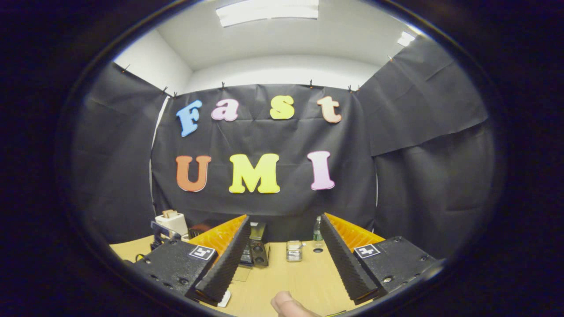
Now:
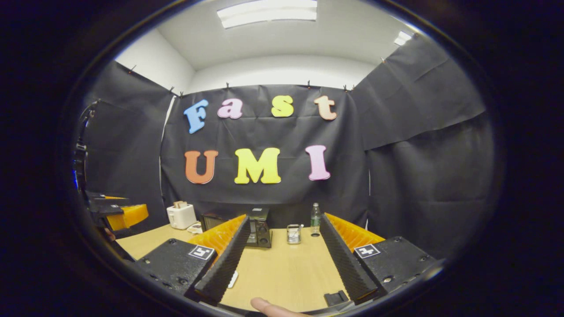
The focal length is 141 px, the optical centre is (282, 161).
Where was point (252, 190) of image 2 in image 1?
[248, 200]
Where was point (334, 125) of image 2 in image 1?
[339, 129]
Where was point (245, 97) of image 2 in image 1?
[241, 97]
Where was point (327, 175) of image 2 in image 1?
[331, 184]
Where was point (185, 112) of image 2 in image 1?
[177, 113]
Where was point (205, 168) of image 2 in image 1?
[197, 175]
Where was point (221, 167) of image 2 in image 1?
[214, 175]
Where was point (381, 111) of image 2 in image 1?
[390, 113]
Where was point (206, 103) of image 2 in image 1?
[200, 104]
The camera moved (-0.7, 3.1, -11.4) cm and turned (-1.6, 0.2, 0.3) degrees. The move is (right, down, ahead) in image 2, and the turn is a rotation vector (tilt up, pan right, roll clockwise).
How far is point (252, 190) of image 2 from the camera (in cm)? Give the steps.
Same point in image 1: (248, 200)
Lens distortion: too large to triangulate
Depth ≈ 102.3 cm
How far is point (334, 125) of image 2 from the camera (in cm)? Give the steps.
Same point in image 1: (339, 129)
Lens distortion: too large to triangulate
Depth ≈ 116.2 cm
